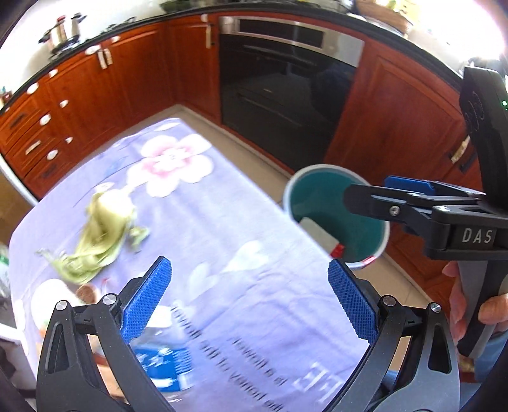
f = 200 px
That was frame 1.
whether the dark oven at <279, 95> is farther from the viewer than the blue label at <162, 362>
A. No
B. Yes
B
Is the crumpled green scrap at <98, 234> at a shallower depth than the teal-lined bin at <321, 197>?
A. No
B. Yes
B
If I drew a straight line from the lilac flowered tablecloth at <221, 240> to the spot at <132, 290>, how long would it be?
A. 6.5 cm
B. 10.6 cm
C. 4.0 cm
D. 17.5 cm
D
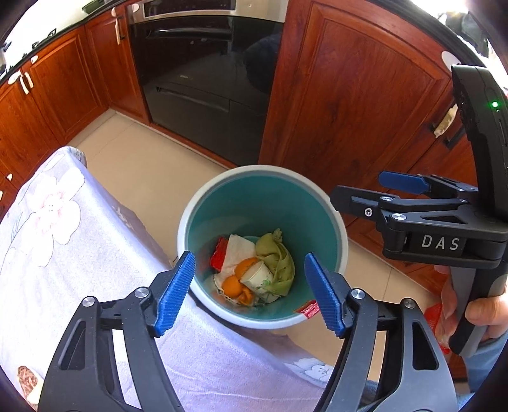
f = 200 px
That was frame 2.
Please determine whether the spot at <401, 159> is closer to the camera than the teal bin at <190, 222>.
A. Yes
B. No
B
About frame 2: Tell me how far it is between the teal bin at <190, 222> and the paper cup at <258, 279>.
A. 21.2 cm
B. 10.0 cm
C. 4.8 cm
A
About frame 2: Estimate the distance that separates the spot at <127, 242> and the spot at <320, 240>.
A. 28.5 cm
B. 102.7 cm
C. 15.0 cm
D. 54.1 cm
A
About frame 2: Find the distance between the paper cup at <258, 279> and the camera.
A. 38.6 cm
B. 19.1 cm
A
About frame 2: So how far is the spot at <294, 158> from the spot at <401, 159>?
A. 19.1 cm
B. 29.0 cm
B
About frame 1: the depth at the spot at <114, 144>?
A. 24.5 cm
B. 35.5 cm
B
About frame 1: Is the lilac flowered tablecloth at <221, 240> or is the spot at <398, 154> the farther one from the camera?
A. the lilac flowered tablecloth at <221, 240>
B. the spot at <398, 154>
B
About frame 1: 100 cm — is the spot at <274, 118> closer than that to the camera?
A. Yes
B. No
A
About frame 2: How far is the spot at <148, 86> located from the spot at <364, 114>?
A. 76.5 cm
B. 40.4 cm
A
